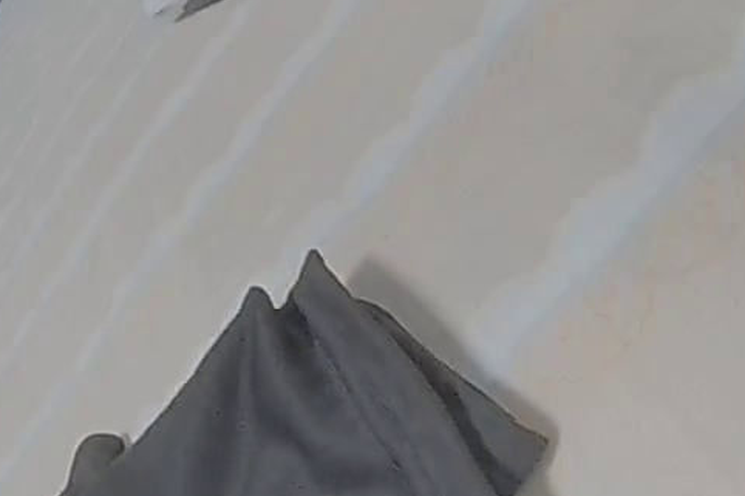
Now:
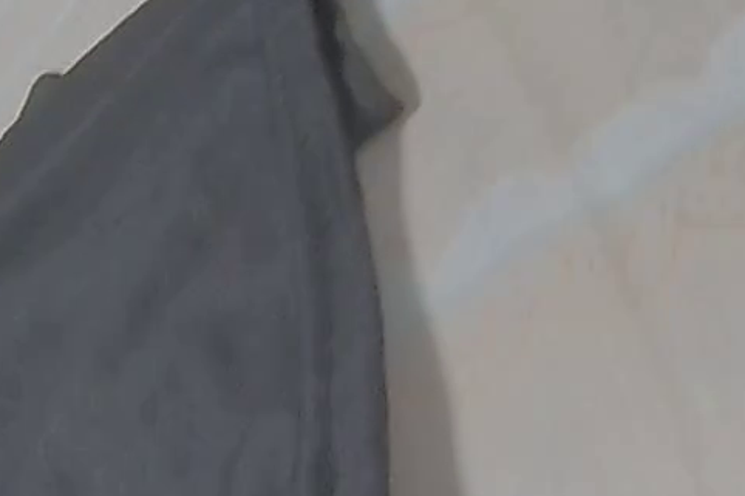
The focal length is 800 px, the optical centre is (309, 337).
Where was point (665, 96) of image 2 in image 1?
out of view
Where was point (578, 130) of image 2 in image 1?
out of view
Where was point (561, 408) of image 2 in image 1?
out of view
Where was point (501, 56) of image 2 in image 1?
[666, 409]
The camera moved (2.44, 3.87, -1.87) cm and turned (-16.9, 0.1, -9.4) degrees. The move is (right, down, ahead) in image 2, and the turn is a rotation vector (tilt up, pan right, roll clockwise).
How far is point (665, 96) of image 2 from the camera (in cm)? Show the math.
Match in image 1: out of view, so can't triangulate
Depth ≈ 12.3 cm
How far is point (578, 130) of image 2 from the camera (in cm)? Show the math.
Match in image 1: out of view, so can't triangulate
Depth ≈ 13.3 cm
